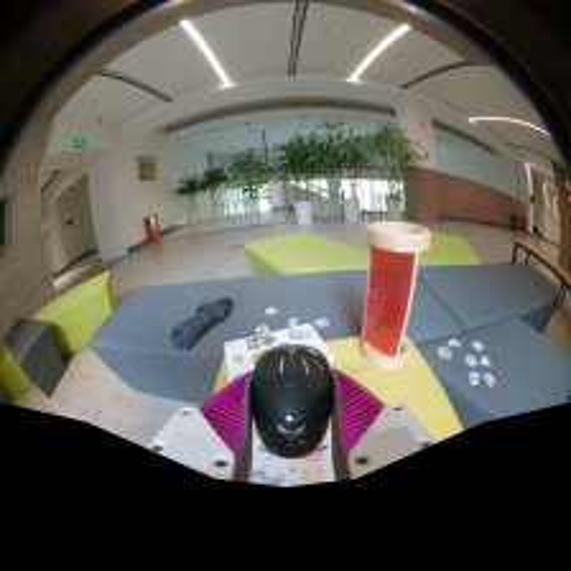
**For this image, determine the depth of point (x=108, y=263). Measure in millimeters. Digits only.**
3385

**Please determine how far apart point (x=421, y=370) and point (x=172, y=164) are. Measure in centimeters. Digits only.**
690.0

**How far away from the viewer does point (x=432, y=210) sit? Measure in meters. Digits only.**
4.067

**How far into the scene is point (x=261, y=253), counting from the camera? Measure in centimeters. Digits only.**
124.1

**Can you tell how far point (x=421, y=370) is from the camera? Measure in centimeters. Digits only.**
35.5

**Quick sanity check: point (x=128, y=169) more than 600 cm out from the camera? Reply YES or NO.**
NO

